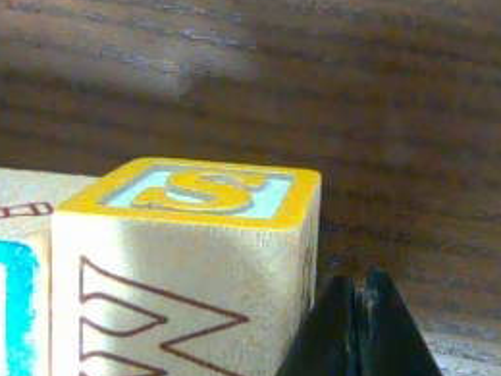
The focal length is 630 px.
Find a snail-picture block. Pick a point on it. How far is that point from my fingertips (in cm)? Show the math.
Where the fingertips would meet: pixel (341, 327), depth ≈ 9.5 cm
Snail-picture block: pixel (187, 234), depth ≈ 7.3 cm
Ahead = object depth - fingertip depth = 7.3 - 9.5 = -2.2 cm
Right of the fingertips ≈ -1.8 cm
Down from the fingertips ≈ -1.9 cm
Total distance = sqrt(ahead^2 + right^2 + down^2) = sqrt((-2.2)^2 + (-1.8)^2 + (-1.9)^2) = 3.4 cm
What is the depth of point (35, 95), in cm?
10.1
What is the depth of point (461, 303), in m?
0.10
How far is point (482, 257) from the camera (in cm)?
10.0
